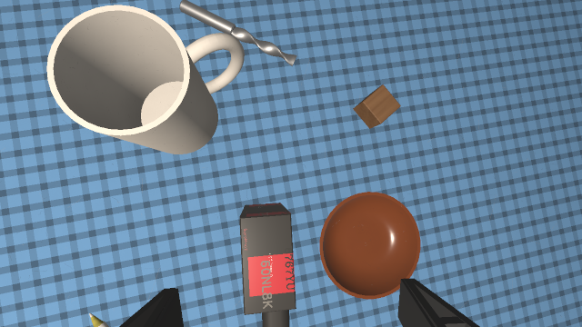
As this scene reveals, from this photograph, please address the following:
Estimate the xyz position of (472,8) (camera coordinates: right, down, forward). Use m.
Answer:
(0.198, -0.169, 0.294)

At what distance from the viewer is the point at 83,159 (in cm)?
23.7

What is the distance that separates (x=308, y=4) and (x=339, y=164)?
16.4cm

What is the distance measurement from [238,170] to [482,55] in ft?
0.943

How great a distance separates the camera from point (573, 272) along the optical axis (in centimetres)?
29.1

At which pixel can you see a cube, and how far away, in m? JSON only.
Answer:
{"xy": [376, 107], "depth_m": 0.246}

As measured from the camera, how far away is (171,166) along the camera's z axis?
0.246 meters

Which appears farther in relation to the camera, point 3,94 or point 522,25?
point 522,25

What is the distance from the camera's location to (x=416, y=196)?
0.274 meters

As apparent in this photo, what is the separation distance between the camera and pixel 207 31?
0.257m

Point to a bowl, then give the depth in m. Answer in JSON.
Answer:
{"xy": [369, 245], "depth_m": 0.261}

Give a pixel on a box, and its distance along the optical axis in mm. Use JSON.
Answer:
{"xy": [266, 259], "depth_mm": 171}

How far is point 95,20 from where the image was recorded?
0.476 ft

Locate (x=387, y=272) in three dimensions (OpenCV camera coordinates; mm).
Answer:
(91, 103, 254)

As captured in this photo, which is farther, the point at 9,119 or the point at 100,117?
the point at 9,119

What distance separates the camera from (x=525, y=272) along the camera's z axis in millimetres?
284

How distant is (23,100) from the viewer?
233 millimetres

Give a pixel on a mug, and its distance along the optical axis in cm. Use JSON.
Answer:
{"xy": [138, 78], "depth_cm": 21.4}

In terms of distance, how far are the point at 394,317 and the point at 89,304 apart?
27.7 centimetres

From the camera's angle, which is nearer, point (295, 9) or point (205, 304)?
point (205, 304)

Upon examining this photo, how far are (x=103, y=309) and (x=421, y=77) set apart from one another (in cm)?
37.1
